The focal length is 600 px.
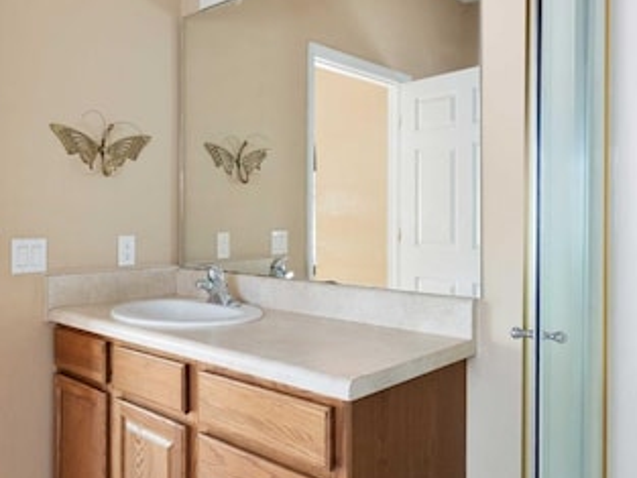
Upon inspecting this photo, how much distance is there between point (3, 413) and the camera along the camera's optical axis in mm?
1848

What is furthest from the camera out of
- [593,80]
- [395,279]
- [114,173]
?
[114,173]

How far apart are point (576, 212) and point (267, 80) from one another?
3.82 feet

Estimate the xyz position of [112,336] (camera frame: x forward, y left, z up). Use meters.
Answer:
(1.68, 0.60, -0.28)

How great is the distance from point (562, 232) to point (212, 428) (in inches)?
34.8

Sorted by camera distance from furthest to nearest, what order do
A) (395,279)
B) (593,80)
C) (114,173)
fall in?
(114,173), (395,279), (593,80)

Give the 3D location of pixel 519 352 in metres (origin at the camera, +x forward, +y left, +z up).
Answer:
(1.52, -0.48, -0.27)

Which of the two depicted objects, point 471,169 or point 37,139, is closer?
point 471,169

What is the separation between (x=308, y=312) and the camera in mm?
1928

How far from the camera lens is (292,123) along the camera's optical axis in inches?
78.5

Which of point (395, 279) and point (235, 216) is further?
point (235, 216)

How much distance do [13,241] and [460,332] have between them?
139 cm

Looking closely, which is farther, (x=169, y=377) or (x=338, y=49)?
(x=338, y=49)

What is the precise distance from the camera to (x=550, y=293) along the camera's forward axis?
1098 millimetres

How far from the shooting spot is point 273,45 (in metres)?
2.03

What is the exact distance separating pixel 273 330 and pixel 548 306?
0.79m

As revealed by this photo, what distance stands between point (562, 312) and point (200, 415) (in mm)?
849

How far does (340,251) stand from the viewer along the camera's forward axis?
186 centimetres

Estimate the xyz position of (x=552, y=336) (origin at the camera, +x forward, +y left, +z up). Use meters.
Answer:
(1.11, -0.41, -0.17)

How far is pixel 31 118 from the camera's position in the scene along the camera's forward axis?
6.19 ft

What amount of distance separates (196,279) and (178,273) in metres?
0.12

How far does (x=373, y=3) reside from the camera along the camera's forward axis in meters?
1.77

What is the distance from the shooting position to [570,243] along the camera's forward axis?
1226mm
